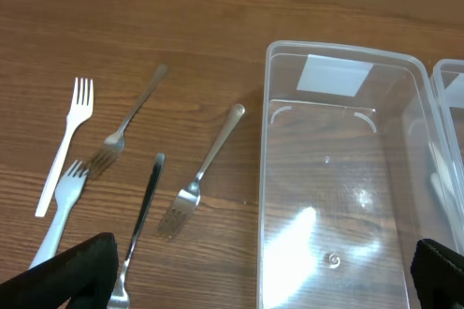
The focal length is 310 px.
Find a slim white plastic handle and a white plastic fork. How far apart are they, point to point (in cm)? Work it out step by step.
Slim white plastic handle: at (61, 155), depth ≈ 34.8 cm
White plastic fork: at (81, 106), depth ≈ 38.0 cm
Difference across the image ≈ 6.1 cm
Depth difference = 38.0 - 34.8 = 3.2 cm
Distance = sqrt(difference across the image^2 + depth difference^2) = sqrt(6.1^2 + 3.2^2) = 6.9 cm
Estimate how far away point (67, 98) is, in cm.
38.5
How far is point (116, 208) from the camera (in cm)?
32.9
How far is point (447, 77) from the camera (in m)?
0.371
